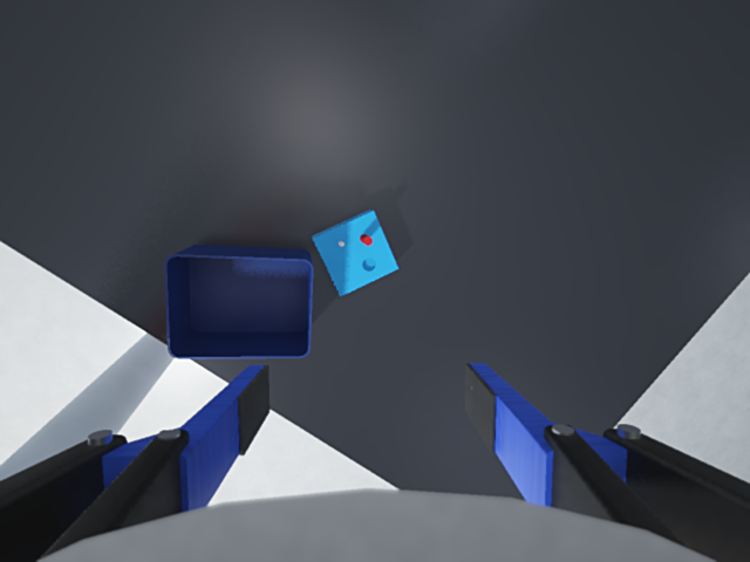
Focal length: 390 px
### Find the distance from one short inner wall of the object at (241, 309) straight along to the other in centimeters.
13.5 centimeters

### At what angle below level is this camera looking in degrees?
74°

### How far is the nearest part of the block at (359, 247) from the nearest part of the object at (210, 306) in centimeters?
1.1 centimeters

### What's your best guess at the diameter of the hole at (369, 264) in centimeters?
1.6 centimeters

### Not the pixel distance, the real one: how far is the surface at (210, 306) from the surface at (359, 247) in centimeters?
18.8 centimeters

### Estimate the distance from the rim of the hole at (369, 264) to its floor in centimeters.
0.5 centimeters

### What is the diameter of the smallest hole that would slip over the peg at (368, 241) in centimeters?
1.0 centimeters

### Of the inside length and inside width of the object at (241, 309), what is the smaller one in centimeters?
10.1 centimeters

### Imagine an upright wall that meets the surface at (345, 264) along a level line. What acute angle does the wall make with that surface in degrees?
90°

